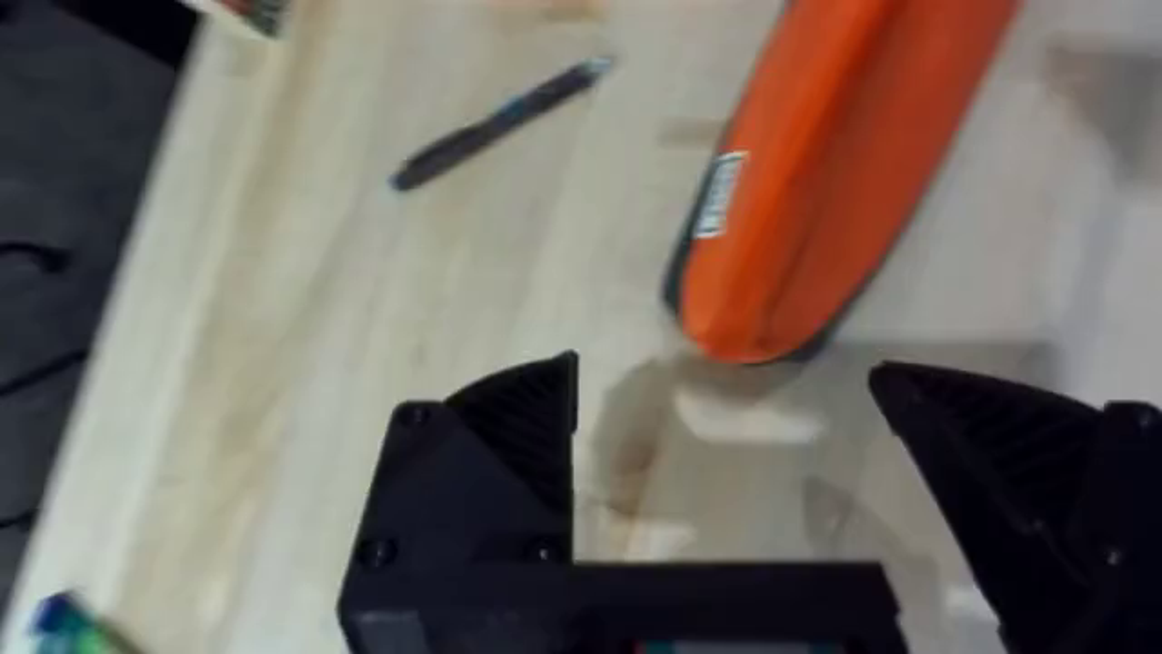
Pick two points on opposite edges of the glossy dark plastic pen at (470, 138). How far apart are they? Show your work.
True size ≈ 14.3 cm
Edge pixels: (393, 184), (607, 58)
Size in the image = √((607 - 393)² + (184 - 58)²) = 248 px
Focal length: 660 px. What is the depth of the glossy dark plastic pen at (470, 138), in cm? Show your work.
Depth = focal length · true size / size in the image = 660 · 14.3 / 248 = 38.1 cm
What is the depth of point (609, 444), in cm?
32.8
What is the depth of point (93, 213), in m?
1.843
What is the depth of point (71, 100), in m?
1.956
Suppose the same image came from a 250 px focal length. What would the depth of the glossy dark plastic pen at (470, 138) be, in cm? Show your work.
Depth = focal length · true size / size in the image = 250 · 14.3 / 248 = 14.4 cm
